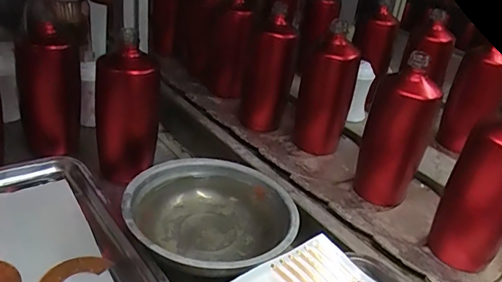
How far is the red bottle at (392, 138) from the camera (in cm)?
59.3
